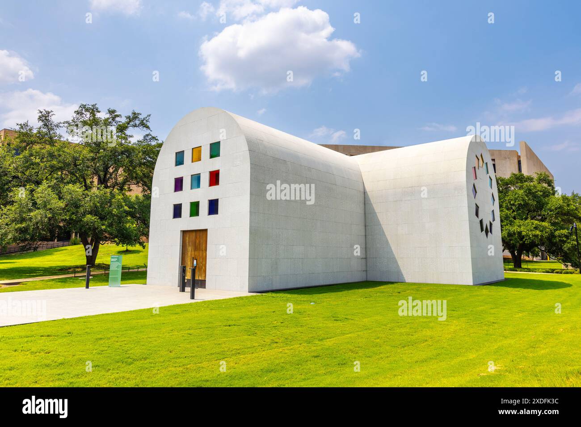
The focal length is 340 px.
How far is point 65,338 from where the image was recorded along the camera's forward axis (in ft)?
28.2

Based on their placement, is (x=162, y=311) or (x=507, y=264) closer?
(x=162, y=311)

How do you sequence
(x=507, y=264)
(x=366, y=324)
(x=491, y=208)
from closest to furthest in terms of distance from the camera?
(x=366, y=324)
(x=491, y=208)
(x=507, y=264)

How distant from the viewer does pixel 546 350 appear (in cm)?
830

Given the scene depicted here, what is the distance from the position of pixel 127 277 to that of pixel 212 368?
30247 mm

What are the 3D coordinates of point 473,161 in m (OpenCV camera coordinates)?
(13.66, -3.90, 25.80)

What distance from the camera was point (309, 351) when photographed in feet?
26.9

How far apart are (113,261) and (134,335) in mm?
15185

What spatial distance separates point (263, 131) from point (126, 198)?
21.9 m

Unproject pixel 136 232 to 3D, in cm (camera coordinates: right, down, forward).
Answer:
(-1529, 192, 3412)

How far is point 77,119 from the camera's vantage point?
39219mm

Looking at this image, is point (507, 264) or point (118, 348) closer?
point (118, 348)

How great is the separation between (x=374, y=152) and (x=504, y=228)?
2838 cm

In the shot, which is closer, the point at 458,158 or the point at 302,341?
the point at 302,341

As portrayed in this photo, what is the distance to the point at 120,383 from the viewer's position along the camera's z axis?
593 centimetres

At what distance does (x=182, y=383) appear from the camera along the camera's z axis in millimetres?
5953

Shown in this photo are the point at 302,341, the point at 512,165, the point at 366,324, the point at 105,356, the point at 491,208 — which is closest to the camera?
the point at 105,356

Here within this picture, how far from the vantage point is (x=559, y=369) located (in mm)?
6680

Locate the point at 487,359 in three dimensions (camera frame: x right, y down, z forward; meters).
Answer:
(4.35, 3.24, 7.62)

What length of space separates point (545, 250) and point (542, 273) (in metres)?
10.3

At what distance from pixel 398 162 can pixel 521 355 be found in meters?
21.3
